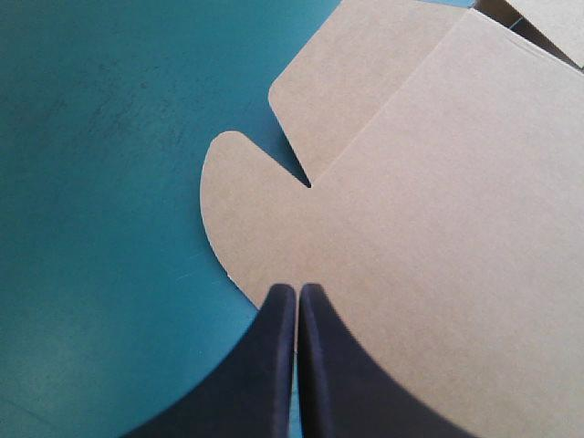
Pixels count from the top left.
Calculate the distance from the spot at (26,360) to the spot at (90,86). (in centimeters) 27 centimeters
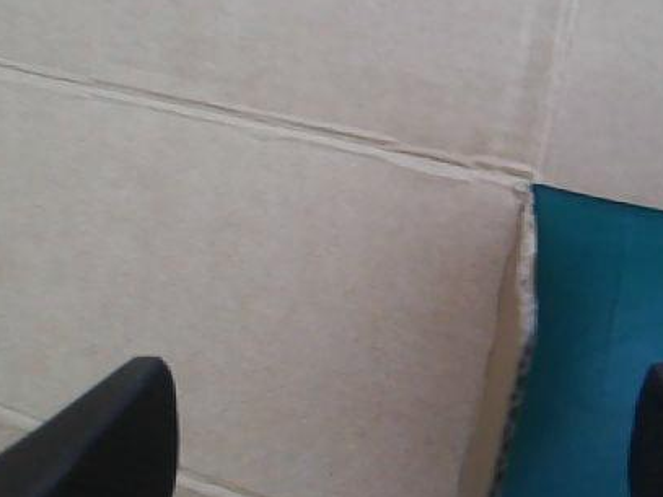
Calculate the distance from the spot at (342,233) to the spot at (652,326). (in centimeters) 8 centimeters
